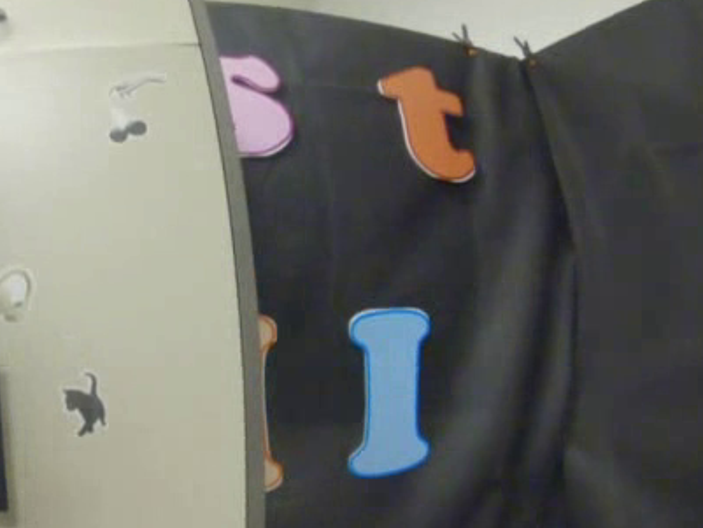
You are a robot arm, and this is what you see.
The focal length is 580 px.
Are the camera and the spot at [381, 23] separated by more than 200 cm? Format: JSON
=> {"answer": false}
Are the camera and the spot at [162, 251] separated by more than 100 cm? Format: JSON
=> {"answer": false}
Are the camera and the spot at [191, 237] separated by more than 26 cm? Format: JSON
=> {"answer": true}
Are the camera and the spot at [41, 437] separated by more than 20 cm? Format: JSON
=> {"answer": true}
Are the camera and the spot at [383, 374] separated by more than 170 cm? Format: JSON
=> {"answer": false}
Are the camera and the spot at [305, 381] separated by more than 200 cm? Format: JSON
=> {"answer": false}
